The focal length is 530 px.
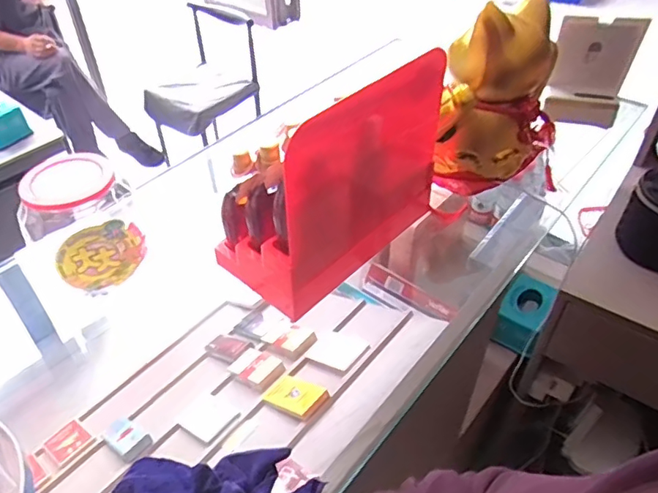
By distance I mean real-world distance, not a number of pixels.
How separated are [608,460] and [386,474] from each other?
0.534 metres

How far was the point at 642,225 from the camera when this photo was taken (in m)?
0.921

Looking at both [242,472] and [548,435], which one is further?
[548,435]

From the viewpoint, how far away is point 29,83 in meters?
2.209

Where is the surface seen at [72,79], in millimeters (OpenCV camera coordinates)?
(-1078, -704, 2191)

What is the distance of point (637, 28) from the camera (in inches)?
32.83

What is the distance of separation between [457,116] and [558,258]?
2.810 feet

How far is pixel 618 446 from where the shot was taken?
45.66 inches

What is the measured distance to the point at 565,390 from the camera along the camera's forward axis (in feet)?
3.677

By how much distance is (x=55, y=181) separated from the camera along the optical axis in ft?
1.923

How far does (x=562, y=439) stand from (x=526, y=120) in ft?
2.866

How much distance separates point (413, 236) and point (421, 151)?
0.446 meters

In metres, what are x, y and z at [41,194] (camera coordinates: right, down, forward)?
(-0.318, -0.058, 0.573)

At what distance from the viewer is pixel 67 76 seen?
7.161 feet

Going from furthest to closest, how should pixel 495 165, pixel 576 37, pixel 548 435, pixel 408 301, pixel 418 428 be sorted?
pixel 548 435 > pixel 408 301 > pixel 418 428 > pixel 576 37 > pixel 495 165

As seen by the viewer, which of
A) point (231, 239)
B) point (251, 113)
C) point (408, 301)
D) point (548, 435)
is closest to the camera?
point (231, 239)

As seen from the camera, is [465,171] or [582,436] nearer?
[465,171]

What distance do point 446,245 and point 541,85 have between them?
401 mm

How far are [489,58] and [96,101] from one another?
2012 millimetres

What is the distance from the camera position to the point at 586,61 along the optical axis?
0.891 m

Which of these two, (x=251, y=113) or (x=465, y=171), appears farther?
(x=251, y=113)

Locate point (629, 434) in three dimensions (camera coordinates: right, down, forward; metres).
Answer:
(0.623, 0.390, 1.135)

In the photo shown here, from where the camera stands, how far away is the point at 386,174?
731 millimetres
